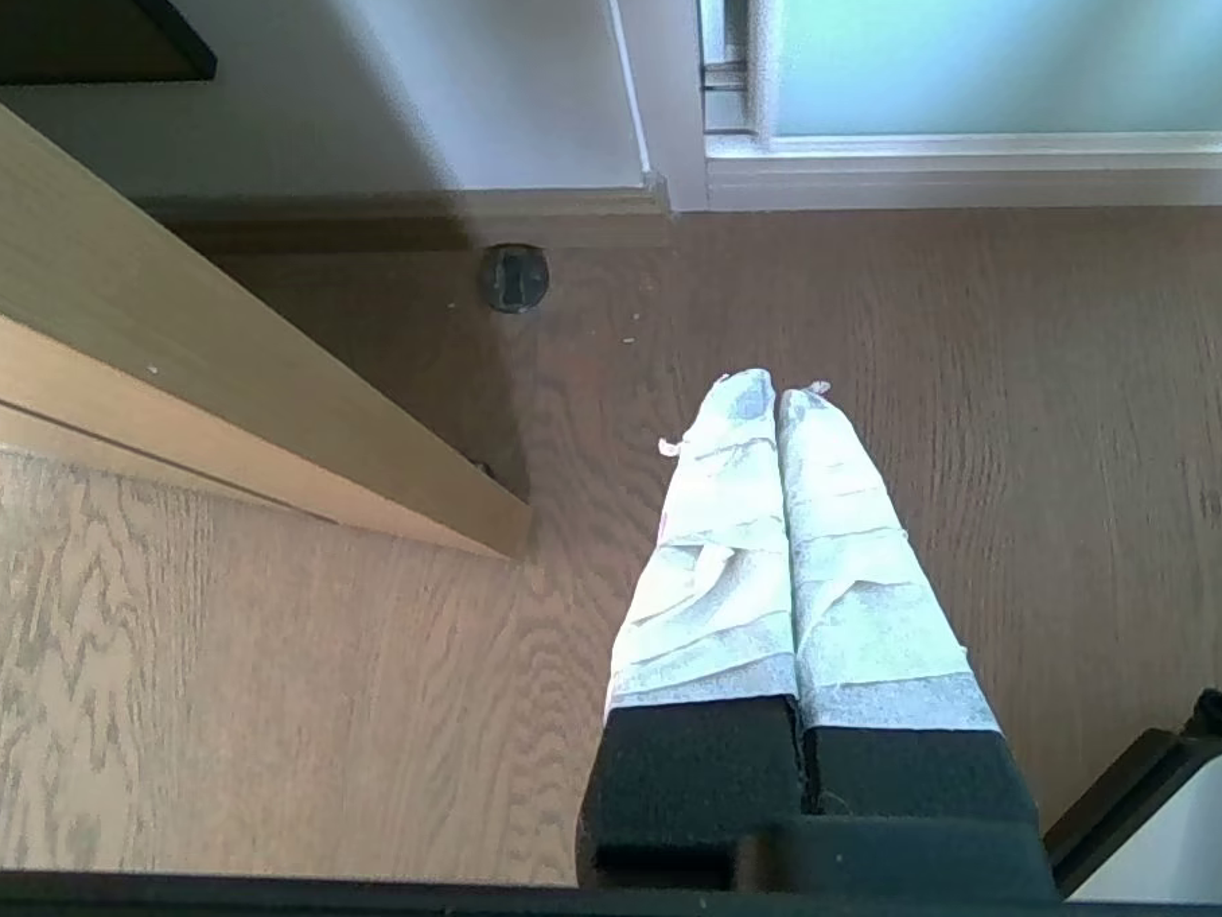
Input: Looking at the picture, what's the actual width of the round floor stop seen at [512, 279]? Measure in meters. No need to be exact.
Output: approx. 0.06 m
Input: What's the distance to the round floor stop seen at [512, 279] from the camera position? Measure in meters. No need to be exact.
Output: approx. 0.76 m
